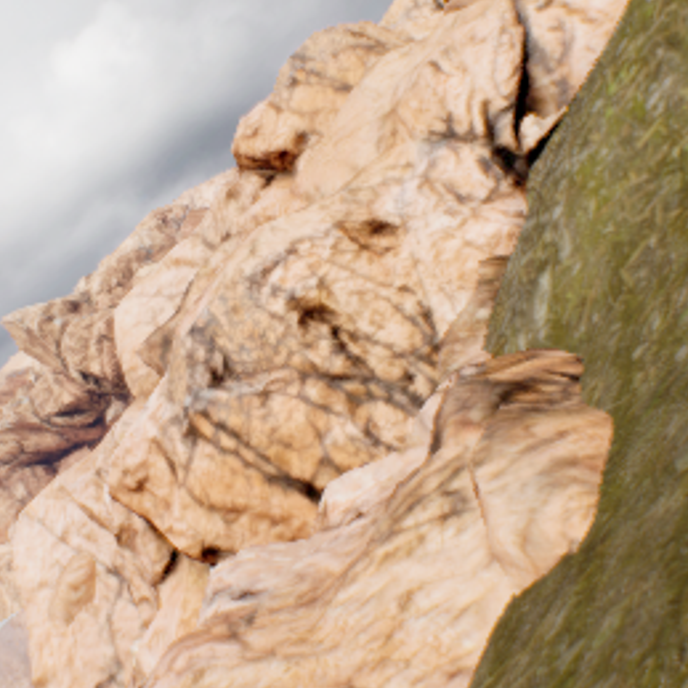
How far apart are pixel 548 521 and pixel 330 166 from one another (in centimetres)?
3898

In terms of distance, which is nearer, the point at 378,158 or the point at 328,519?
the point at 328,519

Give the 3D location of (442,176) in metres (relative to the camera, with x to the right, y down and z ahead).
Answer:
(5.06, -9.31, 47.63)

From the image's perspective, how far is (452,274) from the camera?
45226 mm

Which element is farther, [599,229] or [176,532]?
[176,532]

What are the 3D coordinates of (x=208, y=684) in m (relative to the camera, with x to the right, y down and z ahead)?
(-3.90, 9.38, 23.78)

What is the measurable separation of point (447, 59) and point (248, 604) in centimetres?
3199

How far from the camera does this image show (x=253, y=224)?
60.8 m

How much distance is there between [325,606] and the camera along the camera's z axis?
85.9ft

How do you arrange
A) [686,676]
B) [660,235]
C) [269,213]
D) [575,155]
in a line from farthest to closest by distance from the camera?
[269,213] > [575,155] > [660,235] > [686,676]

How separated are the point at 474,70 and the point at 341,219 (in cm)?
1050

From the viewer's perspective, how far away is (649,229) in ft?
95.0

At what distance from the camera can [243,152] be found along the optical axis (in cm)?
6726

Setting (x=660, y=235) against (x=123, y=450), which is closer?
(x=660, y=235)

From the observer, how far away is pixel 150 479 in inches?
1951

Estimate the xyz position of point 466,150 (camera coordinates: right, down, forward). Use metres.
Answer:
(6.31, -10.68, 47.38)

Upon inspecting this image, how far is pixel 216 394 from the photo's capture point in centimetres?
4524

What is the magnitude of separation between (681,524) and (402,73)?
140ft

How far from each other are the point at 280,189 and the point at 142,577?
28934 mm

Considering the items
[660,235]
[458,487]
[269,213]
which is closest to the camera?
[458,487]

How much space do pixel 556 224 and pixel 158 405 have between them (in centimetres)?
2564

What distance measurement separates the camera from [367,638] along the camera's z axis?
23.6 m

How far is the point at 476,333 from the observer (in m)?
39.6
